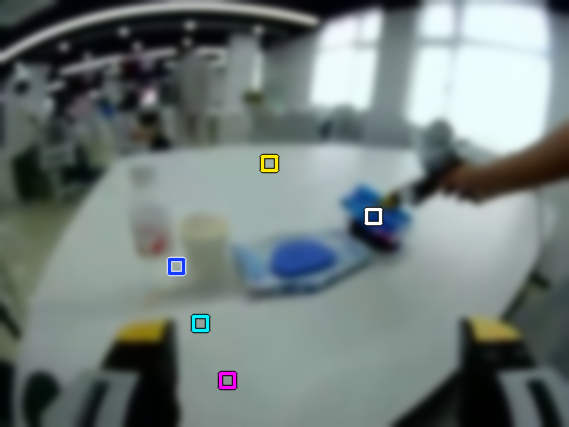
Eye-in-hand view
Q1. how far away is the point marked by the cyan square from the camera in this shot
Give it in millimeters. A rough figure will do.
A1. 272 mm.

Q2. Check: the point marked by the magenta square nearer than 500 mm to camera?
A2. Yes.

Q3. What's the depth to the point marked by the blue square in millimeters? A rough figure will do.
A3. 362 mm.

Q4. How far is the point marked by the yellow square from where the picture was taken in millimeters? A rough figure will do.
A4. 915 mm.

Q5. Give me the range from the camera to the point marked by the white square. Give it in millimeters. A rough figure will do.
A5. 432 mm.

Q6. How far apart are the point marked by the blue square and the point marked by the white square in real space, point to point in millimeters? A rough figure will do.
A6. 352 mm.

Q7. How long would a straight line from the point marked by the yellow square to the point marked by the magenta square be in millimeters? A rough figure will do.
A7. 793 mm.

